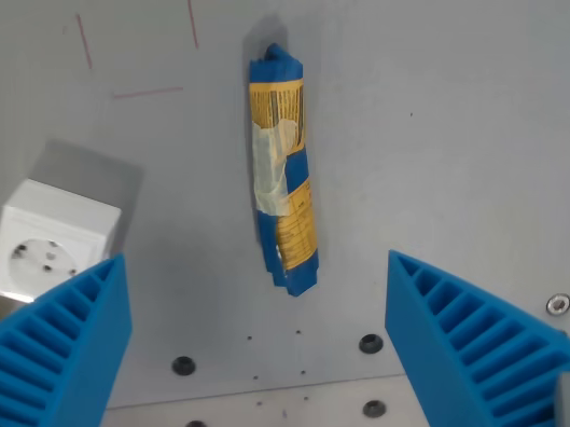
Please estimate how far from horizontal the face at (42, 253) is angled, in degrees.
9

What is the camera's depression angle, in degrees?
68

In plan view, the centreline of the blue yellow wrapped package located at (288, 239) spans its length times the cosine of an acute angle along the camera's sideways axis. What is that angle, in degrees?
84

